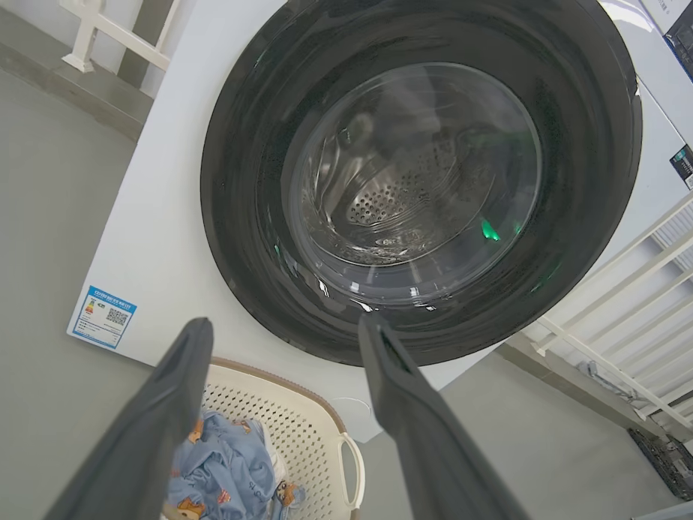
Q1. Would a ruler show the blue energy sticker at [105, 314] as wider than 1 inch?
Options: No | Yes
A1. Yes

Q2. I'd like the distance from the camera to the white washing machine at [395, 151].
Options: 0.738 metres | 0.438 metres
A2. 0.438 metres

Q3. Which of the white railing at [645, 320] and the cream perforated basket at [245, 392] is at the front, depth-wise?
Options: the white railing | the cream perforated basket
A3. the cream perforated basket

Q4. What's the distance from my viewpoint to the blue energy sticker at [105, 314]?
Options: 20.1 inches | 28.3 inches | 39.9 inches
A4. 20.1 inches

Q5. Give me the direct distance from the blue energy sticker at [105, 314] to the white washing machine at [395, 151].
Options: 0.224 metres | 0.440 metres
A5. 0.440 metres

